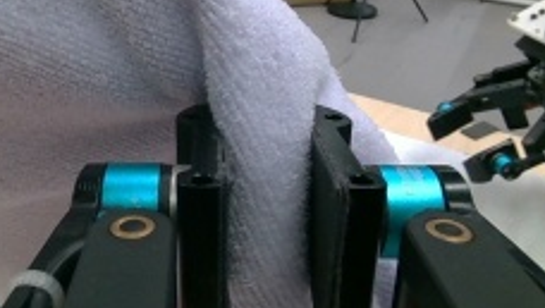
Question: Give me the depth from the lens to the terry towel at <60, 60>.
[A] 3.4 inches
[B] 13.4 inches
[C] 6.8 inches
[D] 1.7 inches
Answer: [A]

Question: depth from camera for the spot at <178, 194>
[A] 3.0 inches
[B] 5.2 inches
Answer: [A]

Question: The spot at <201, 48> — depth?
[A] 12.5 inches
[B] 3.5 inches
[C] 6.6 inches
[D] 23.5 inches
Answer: [B]

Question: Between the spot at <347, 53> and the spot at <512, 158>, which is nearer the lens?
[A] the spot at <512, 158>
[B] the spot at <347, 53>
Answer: [A]

